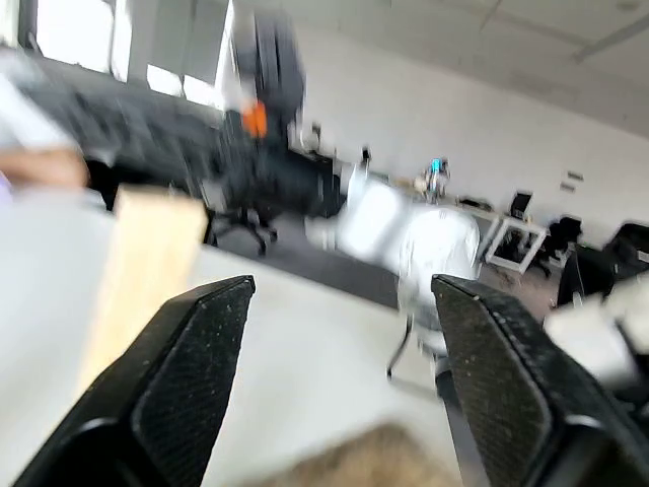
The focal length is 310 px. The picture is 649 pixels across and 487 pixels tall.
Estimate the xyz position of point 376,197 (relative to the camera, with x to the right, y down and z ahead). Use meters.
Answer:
(0.036, -0.055, 0.256)

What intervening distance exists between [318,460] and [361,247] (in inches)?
8.60

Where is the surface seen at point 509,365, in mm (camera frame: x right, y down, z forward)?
(33, 19, 58)

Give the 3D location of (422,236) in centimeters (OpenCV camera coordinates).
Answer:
(7.7, -2.3, 26.6)

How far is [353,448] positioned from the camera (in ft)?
1.08

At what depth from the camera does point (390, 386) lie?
17.37 inches

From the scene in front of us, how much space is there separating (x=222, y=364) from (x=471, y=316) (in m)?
0.06

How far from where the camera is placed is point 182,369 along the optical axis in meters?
0.06

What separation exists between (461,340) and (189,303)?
0.07 meters

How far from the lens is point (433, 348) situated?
326mm

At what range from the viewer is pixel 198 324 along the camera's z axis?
6.6 cm

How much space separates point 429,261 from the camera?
0.27 meters

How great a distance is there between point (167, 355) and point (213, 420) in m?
0.02

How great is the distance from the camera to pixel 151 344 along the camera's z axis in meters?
0.06

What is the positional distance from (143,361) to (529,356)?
7.0 cm

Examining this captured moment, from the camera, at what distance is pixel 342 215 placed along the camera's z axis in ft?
0.83

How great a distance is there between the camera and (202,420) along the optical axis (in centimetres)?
6.6
